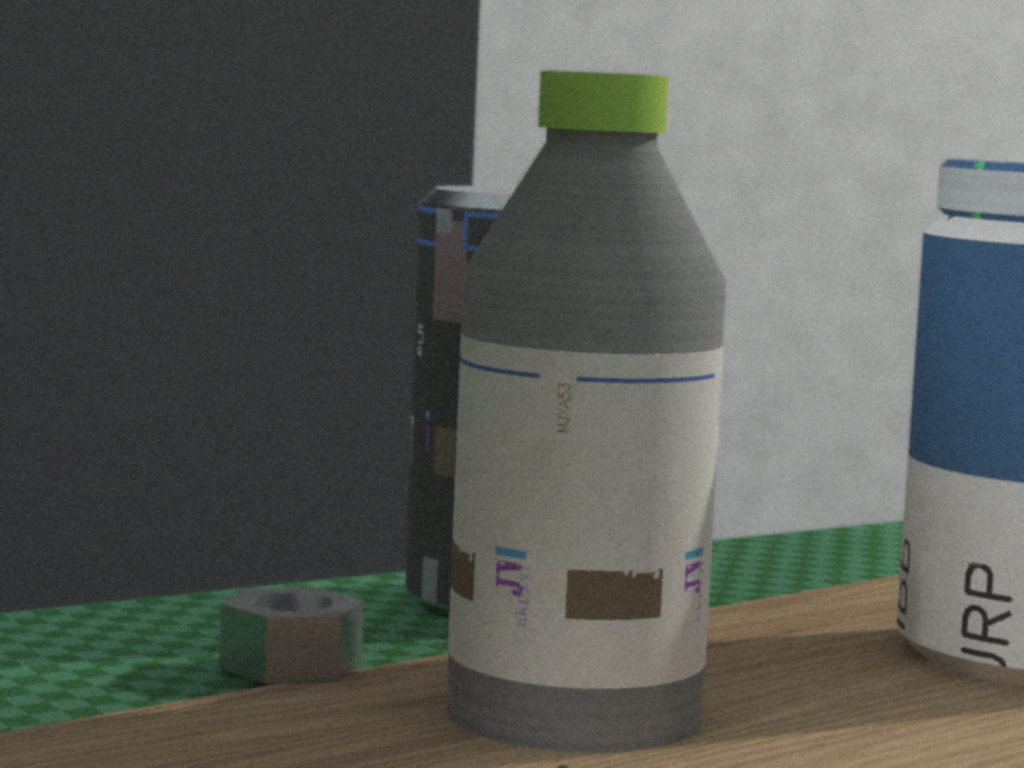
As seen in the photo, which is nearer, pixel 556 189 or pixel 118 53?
pixel 556 189

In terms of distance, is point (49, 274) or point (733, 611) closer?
point (733, 611)

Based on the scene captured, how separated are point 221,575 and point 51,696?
19.22 inches

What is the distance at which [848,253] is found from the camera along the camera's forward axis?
3309mm

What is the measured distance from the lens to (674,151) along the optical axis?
327.7 cm

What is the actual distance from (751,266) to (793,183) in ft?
0.456

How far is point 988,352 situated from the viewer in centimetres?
56.6

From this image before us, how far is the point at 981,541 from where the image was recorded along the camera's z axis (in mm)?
571

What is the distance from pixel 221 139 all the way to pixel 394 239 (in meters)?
0.104

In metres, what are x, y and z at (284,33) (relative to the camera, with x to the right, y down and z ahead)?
(-0.104, -0.160, 1.001)

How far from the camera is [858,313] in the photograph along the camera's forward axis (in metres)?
3.321

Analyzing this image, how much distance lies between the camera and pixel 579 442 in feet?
1.604

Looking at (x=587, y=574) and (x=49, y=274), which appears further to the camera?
(x=49, y=274)

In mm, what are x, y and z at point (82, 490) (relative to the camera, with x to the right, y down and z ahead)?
(-190, 47, 972)

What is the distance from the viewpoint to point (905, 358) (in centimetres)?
333.4

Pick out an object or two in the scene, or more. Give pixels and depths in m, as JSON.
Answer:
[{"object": "bottle", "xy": [587, 439], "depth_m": 0.489}]

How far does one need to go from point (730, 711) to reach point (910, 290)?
9.335ft

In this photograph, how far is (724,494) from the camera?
3.348 m
